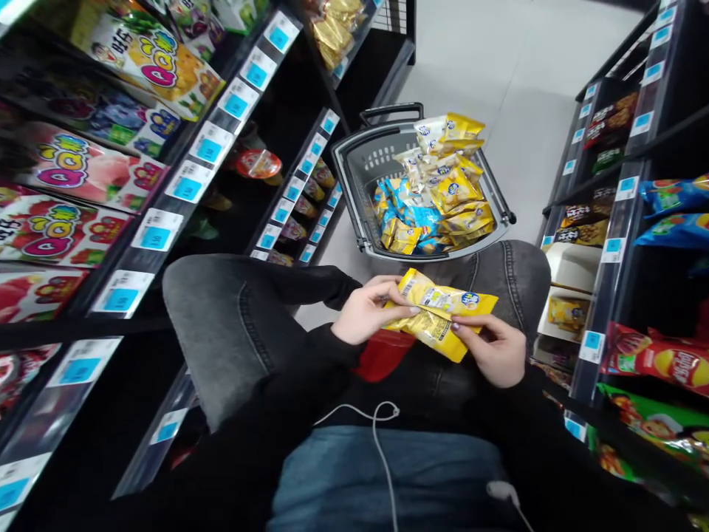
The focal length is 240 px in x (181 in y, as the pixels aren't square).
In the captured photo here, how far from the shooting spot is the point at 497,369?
21.7 cm

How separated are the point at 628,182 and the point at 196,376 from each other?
970 millimetres

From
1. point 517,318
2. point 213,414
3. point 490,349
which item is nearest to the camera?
point 490,349

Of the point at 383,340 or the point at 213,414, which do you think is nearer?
the point at 213,414

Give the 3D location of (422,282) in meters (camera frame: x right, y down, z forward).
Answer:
(0.081, 0.027, 0.278)

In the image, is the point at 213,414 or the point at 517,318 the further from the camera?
the point at 213,414

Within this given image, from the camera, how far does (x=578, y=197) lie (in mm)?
702

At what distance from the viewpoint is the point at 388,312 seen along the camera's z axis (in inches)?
10.26

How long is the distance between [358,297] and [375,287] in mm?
23

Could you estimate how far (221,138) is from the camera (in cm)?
45.9

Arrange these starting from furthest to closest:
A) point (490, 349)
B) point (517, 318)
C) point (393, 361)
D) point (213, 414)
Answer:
point (393, 361), point (213, 414), point (517, 318), point (490, 349)

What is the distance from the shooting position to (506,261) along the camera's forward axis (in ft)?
1.027

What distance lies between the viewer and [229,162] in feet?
1.994

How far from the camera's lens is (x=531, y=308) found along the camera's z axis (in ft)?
0.939

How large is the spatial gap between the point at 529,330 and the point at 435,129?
24.51 inches

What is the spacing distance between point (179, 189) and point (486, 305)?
51.4 cm

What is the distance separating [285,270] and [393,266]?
1.531ft

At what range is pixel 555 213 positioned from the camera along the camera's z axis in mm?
743

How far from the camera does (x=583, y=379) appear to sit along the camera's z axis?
39.8 centimetres

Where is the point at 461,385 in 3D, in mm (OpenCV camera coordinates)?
(131, 199, 277)

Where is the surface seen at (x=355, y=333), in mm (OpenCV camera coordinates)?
(2, 92, 254)

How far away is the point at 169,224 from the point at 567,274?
102.1 cm

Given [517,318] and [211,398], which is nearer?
[517,318]
